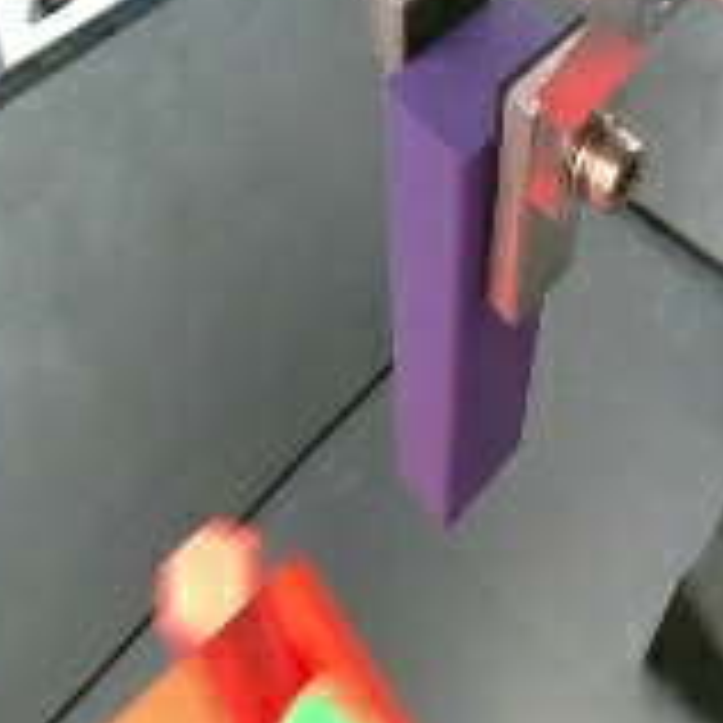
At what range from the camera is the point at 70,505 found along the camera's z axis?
38.8 centimetres

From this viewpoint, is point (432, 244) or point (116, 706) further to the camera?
point (116, 706)

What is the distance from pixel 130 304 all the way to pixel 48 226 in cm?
4.9

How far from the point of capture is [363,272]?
18.46 inches

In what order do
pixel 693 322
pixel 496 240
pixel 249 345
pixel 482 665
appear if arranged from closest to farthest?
pixel 496 240 < pixel 482 665 < pixel 249 345 < pixel 693 322

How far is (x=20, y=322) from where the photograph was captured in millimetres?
378

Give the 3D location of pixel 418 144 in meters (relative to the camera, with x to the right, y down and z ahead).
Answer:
(0.011, -0.030, 0.131)

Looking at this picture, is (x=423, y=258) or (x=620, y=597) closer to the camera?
(x=423, y=258)

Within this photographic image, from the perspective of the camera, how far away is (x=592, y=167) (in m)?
0.114

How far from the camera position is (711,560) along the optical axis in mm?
389

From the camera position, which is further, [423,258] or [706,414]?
[706,414]

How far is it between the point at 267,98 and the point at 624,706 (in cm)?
32.9

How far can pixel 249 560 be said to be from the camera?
25.5cm

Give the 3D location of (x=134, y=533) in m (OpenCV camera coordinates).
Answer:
(-0.123, 0.070, 0.403)

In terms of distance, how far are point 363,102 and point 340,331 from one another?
0.113 metres

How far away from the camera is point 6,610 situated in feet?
1.226

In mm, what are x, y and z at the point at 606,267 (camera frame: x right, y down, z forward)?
(180, -52, 514)

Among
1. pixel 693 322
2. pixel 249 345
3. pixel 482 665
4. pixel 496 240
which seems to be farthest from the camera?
pixel 693 322

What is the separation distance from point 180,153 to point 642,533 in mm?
313

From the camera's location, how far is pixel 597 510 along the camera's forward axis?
1.375ft

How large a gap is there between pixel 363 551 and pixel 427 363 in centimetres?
26.7

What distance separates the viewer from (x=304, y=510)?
0.438 m

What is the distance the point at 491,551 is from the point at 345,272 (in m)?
0.160
